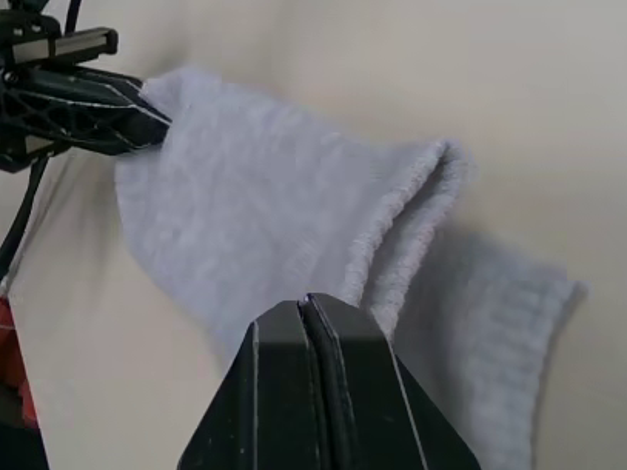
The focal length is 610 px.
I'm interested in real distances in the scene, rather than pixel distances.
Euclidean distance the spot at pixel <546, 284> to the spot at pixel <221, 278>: 9.7 centimetres.
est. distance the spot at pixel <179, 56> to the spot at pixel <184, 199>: 16.4 centimetres.
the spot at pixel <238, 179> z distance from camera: 20.1 centimetres.
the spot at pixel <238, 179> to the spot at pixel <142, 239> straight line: 5.9 centimetres.
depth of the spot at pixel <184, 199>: 22.2 centimetres.
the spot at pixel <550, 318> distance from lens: 13.8 centimetres.
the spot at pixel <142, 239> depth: 23.7 centimetres.
